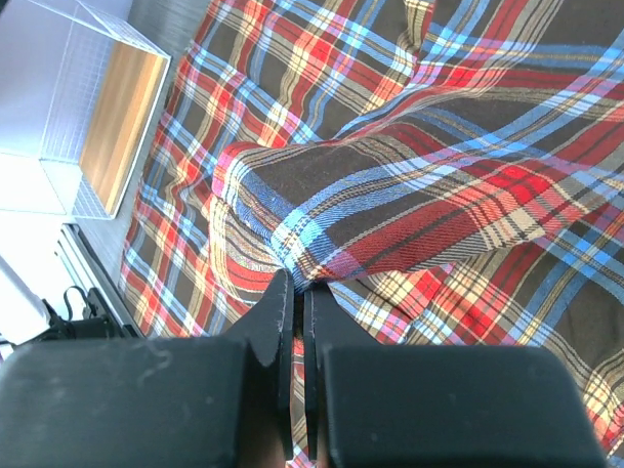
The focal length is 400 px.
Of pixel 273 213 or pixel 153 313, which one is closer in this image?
pixel 273 213

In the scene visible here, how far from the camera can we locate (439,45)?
332 mm

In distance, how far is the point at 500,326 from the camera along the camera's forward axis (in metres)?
0.31

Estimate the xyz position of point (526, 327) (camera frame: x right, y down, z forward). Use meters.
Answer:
(0.158, 0.069, 0.295)

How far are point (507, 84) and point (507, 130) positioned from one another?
6.2cm

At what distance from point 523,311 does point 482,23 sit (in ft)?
0.74

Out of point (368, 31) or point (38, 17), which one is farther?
point (38, 17)

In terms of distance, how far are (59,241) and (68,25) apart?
0.45 metres

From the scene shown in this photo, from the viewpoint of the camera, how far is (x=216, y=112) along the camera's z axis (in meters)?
0.53

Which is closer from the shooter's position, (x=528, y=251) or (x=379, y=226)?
(x=379, y=226)

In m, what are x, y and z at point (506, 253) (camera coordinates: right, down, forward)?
(0.148, 0.015, 0.305)

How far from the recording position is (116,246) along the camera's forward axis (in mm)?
707

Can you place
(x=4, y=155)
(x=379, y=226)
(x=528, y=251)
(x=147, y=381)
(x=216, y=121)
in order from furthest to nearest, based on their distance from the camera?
(x=4, y=155) > (x=216, y=121) > (x=528, y=251) > (x=379, y=226) > (x=147, y=381)

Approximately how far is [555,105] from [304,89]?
0.26 metres

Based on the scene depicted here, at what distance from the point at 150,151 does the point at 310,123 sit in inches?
13.33

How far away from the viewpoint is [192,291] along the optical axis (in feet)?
1.83

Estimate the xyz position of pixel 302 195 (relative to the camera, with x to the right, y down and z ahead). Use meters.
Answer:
(-0.004, -0.016, 0.161)

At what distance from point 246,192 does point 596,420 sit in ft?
0.51

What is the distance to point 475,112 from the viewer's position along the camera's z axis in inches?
10.04

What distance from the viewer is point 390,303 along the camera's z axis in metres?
0.36

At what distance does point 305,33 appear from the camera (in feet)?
1.44

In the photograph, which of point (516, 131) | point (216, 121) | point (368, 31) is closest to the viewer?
point (516, 131)

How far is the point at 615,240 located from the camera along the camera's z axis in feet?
0.86
